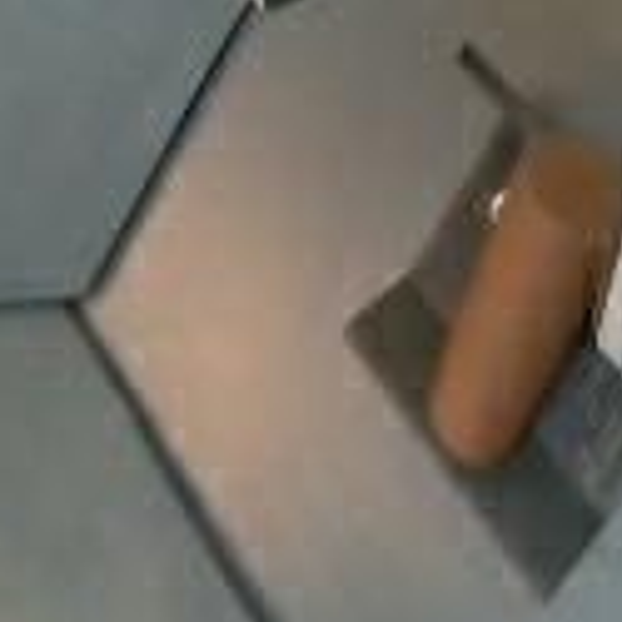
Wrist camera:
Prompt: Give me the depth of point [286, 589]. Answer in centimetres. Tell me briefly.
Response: Roughly 39.2 cm.

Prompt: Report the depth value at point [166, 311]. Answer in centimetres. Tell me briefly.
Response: About 43.5 cm from the camera.

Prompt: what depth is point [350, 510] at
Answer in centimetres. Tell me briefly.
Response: 37.6 cm, roughly.

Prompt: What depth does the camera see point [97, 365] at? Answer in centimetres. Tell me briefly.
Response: Estimated at 44.7 cm.

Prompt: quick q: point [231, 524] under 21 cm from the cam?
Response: No.

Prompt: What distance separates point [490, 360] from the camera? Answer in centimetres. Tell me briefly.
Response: 27.8 cm.

